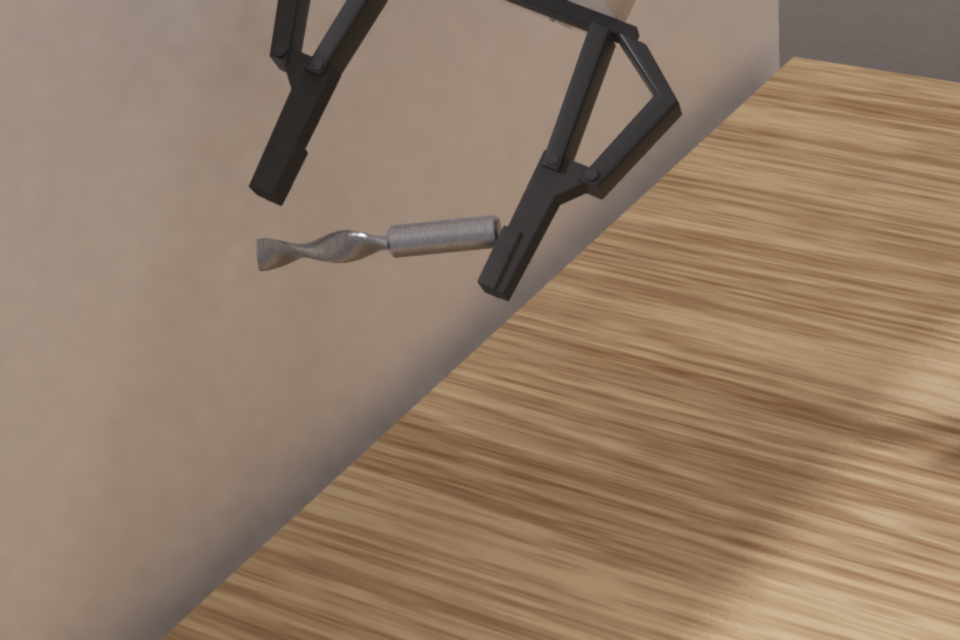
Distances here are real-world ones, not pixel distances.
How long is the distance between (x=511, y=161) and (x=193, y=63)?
9.87 inches

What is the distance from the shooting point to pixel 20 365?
0.73 metres

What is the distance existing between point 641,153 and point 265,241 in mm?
137

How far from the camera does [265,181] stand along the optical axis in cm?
74.4

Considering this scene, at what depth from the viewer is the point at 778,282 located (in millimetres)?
1001

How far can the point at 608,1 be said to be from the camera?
728 millimetres

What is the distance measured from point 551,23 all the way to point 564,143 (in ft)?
0.94

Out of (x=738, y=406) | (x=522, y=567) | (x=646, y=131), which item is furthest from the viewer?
(x=738, y=406)

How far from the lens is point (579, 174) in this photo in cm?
72.5

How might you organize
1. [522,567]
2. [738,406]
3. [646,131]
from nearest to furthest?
[646,131], [522,567], [738,406]

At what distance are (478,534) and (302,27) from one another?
0.728ft

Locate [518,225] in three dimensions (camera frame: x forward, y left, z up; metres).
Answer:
(0.725, -0.013, 0.033)

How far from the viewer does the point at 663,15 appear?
3.607 ft

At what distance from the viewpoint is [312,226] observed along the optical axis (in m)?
0.86

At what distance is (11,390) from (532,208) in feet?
0.63

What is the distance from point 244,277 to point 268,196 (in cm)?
8.9

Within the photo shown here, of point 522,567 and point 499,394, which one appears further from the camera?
point 499,394

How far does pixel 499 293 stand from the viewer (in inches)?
28.46

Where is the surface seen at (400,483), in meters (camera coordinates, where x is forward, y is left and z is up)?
(0.885, 0.034, -0.070)

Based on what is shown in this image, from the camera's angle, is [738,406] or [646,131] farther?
[738,406]

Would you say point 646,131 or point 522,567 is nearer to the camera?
point 646,131

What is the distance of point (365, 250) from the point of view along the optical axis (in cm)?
73.8

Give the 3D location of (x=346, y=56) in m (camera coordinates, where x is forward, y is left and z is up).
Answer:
(0.761, 0.049, 0.096)
